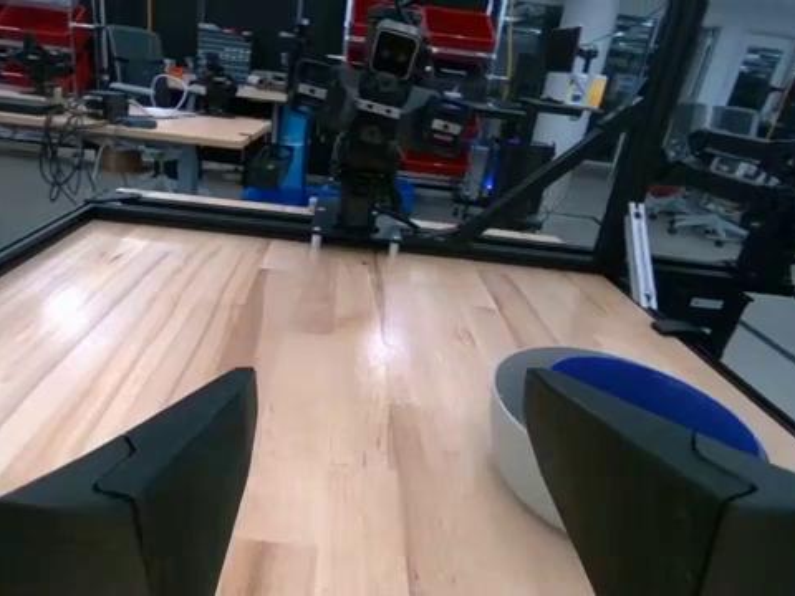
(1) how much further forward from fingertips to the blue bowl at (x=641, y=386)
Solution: Approximately 23.1 cm
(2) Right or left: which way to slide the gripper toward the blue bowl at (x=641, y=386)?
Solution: Right
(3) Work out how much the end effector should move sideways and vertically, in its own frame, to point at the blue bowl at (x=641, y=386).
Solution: Right 19.4 cm, then down 12.5 cm
